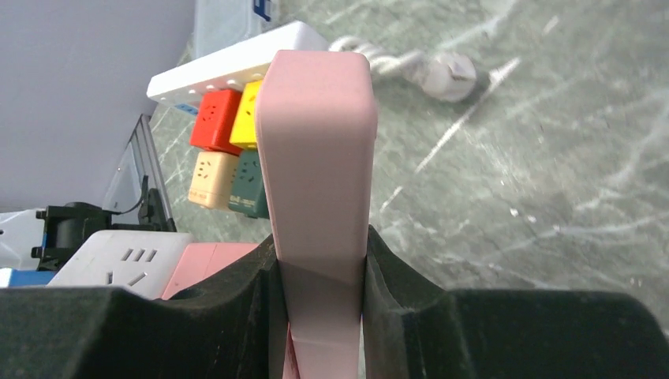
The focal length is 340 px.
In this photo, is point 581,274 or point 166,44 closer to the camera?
point 581,274

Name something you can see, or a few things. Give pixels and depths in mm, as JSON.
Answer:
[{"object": "pink strip", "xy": [315, 142], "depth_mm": 78}]

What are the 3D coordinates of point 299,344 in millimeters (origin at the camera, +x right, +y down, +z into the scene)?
(-16, 62, 135)

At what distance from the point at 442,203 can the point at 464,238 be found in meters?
0.029

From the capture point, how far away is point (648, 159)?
170 mm

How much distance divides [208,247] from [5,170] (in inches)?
28.88

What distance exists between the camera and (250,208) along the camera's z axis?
28.7 centimetres

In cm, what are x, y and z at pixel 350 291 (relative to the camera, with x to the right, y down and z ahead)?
(0.3, 3.4, 11.3)

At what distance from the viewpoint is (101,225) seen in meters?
0.452

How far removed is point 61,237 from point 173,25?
0.390 meters

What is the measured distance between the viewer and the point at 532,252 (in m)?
0.198

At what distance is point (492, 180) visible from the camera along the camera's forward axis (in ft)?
0.720

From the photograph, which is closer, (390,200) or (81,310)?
(81,310)

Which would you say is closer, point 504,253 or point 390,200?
point 504,253

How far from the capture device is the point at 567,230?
0.188 metres

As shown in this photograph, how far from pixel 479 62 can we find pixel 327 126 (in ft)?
0.666

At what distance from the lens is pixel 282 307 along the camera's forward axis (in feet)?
0.321

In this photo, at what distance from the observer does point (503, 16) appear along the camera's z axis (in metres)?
0.230
